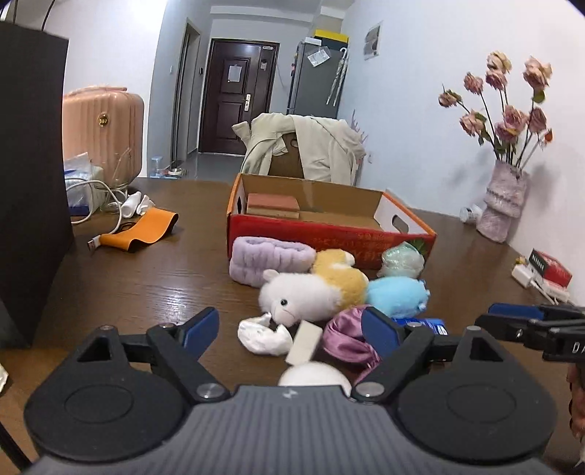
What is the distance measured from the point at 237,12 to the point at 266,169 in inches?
158.32

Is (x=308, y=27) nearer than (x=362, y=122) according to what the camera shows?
No

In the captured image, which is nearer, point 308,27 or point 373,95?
point 373,95

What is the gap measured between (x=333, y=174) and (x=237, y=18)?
4.25m

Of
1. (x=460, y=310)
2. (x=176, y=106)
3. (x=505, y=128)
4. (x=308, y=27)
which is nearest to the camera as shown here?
(x=460, y=310)

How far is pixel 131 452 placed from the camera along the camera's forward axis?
3.4 cm

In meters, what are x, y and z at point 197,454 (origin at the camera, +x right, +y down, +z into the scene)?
(-0.018, 0.039, 0.037)

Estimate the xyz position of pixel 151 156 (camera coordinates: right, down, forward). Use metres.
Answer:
(-1.503, -0.946, 2.567)

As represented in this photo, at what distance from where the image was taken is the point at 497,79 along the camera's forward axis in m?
0.45

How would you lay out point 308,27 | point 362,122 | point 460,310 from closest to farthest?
point 460,310, point 362,122, point 308,27

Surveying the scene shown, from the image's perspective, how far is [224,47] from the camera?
11.898 ft

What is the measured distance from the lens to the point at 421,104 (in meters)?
1.21

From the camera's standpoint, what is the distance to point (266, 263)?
31.4 cm

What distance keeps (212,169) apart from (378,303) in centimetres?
360.4

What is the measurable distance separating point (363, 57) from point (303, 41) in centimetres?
83.4

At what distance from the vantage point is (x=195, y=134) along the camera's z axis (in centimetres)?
418.3

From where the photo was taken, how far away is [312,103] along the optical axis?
2.76 m

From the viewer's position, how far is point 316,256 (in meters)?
0.34

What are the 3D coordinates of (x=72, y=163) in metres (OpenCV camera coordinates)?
(-0.413, -0.154, 0.377)

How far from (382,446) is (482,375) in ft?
0.12

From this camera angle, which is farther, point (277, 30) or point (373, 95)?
point (277, 30)

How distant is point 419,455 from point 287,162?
1209mm

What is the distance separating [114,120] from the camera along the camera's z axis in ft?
1.40
